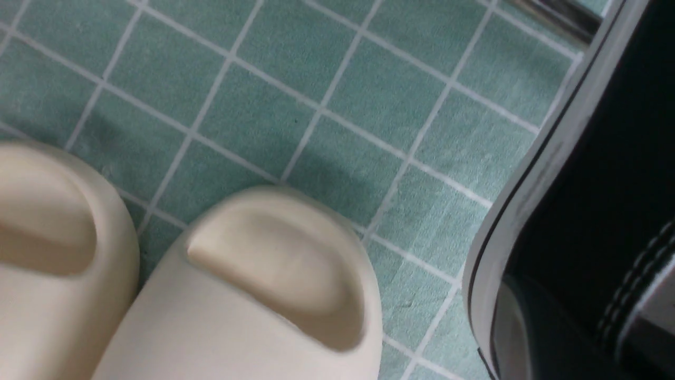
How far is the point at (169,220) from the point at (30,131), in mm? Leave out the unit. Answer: 74
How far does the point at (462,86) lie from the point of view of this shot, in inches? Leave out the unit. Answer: 8.8
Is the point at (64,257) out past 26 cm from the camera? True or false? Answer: false
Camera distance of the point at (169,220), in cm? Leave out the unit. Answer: 22.0
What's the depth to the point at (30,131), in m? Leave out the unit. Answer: 0.218
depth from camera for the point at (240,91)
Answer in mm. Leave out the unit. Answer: 220
